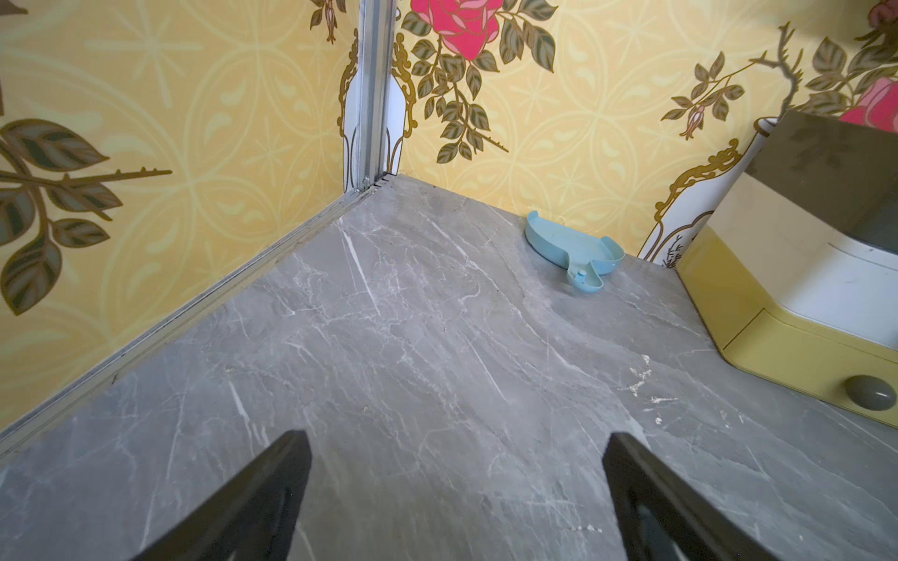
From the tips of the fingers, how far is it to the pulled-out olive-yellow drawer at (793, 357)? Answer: 38.3 centimetres.
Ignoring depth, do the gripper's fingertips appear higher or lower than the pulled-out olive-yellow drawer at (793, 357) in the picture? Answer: Lower.
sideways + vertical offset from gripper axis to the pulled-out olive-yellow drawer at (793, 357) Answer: Right: 32.4 centimetres; down: 11.4 centimetres.
